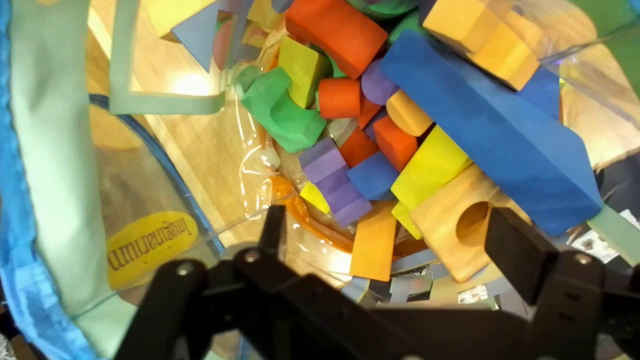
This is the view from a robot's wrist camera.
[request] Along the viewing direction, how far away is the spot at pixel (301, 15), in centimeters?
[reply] ~28.4 cm
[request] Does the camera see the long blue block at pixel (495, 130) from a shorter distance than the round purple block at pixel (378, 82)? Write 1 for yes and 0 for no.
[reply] 1
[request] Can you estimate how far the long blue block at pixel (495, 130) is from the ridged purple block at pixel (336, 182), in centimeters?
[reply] ~15.3 cm
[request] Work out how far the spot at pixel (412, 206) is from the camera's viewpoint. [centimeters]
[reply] ~30.4 cm
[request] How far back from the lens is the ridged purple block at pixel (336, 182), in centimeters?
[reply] ~34.8 cm
